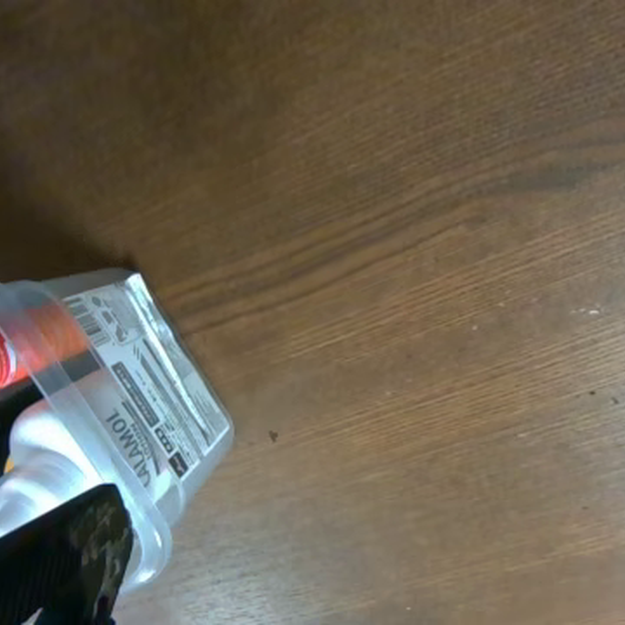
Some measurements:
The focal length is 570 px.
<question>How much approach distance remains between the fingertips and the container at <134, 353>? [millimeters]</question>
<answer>About 144 millimeters</answer>
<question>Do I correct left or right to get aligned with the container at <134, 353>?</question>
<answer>Left</answer>
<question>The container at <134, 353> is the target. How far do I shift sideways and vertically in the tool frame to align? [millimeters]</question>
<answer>117 millimeters to the left, then 49 millimeters down</answer>
